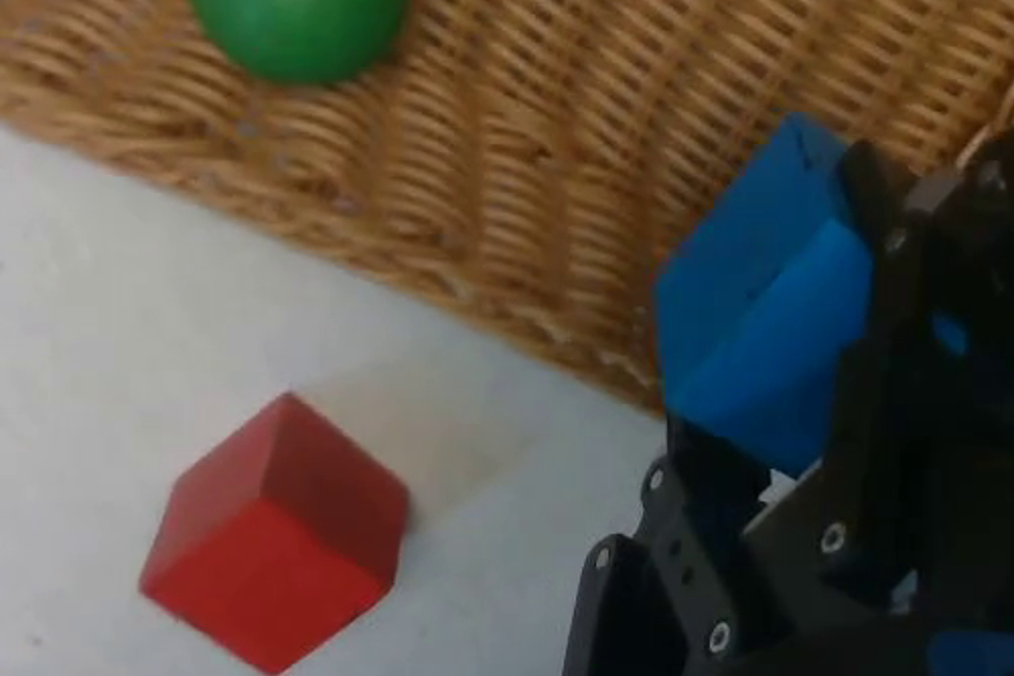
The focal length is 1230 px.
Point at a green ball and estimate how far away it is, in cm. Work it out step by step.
Pixel: (295, 15)
Edge pixels: (199, 17), (402, 17)
Apparent size = 402 - 199 = 203 px
Physical size ~ 4.1 cm
Distance = focal length * physical size / apparent size = 1230 * 4.1 / 203 = 24.8 cm
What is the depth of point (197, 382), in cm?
35.6
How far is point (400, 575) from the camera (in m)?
0.40
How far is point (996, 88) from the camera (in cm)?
30.4
